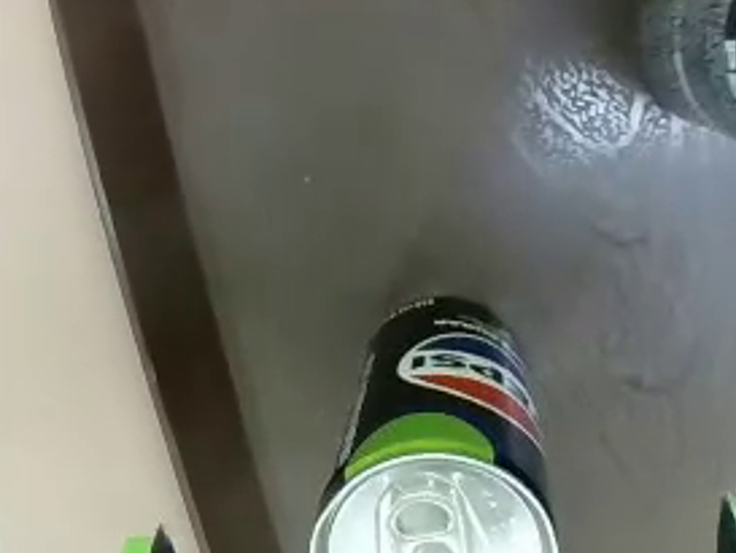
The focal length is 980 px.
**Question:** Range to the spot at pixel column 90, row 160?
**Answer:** around 28.0 centimeters

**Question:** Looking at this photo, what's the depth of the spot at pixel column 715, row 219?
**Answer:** around 29.2 centimeters

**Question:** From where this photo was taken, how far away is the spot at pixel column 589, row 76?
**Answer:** around 28.4 centimeters

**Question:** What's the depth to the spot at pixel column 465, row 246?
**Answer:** around 30.1 centimeters

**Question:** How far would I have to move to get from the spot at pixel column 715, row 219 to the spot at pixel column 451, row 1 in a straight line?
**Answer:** around 10.6 centimeters

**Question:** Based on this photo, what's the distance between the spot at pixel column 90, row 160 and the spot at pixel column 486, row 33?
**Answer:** around 12.3 centimeters

